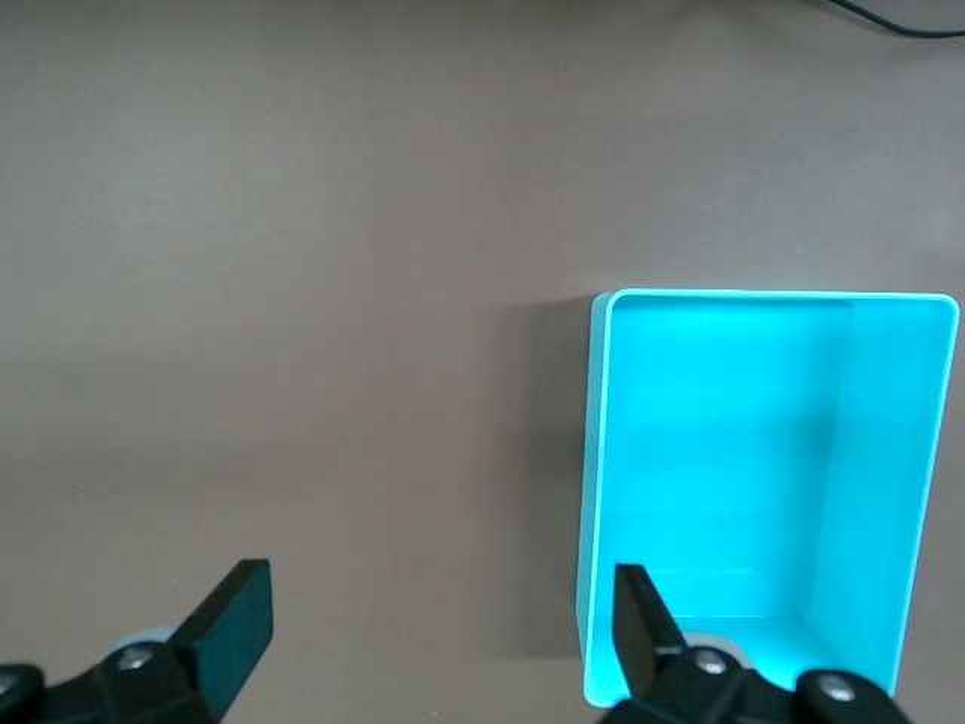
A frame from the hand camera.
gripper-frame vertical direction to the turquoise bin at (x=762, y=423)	down
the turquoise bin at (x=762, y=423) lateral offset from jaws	right 25.5 cm
